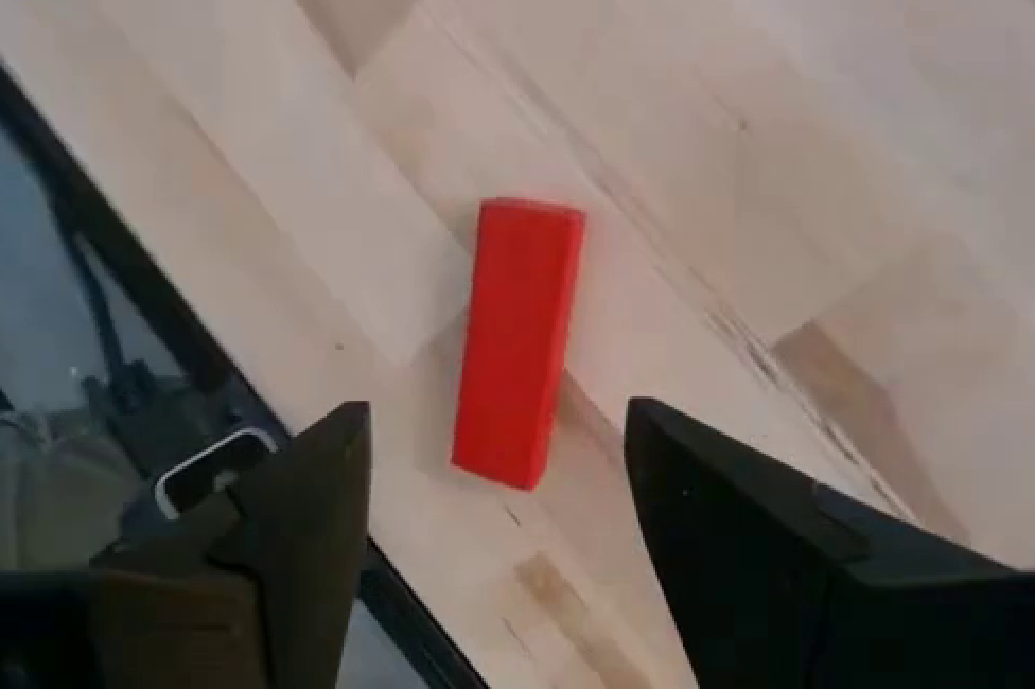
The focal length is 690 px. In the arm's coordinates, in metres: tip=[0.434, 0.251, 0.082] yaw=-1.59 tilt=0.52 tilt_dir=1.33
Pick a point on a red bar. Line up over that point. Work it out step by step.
Red bar: at (518, 342)
Where the gripper would land: (632, 316)
Error right in the image ≈ -0.026 m
Error up in the image ≈ -0.007 m
Image right, in the arm's axes = (cos(yaw), sin(yaw)) = (cos(-1.59), sin(-1.59)) = (-0.019, -1.000)
Image up, in the arm's axes = (-sin(yaw), cos(yaw)) = (1.000, -0.019)
Move = error right * image right + error up * image up = -0.026 * (-0.019, -1.000) + (-0.007) * (1.000, -0.019) = (-0.007, 0.026) m
Goal = tip + move = (0.434, 0.251) + (-0.007, 0.026) = (0.427, 0.277) m
Length of the move = sqrt((-0.007)^2 + 0.026^2) = 0.027 m
Lined up already (within 0.02 m)? 0.027 >= 0.02, so no
